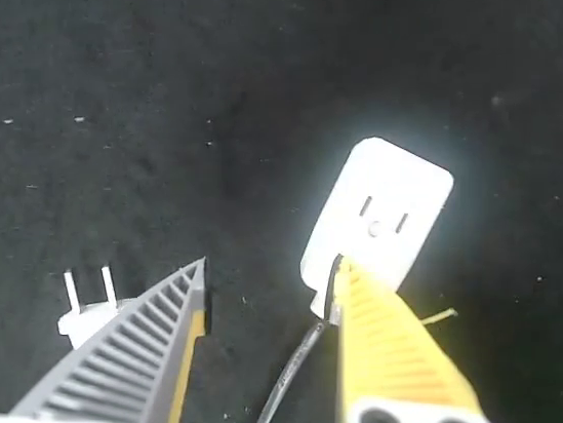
* **distance camera to the white outlet socket at (381, 209):** 16.1 centimetres.
* **distance camera to the white two-prong plug at (85, 308):** 16.4 centimetres.
* **distance camera to the surface at (376, 309):** 10.9 centimetres.
* **distance camera to the surface at (230, 6):** 16.4 centimetres.
* **distance camera to the surface at (178, 17):** 16.4 centimetres.
* **distance camera to the surface at (296, 72):** 16.4 centimetres.
* **depth of the surface at (265, 144):** 16.4 centimetres.
